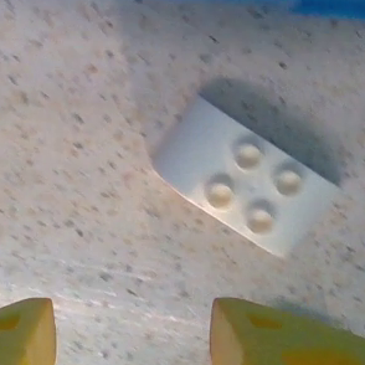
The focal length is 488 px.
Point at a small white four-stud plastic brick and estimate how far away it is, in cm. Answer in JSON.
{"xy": [247, 176], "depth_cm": 16.3}
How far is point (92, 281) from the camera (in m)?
0.197
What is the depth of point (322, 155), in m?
0.180
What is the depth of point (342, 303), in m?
0.188
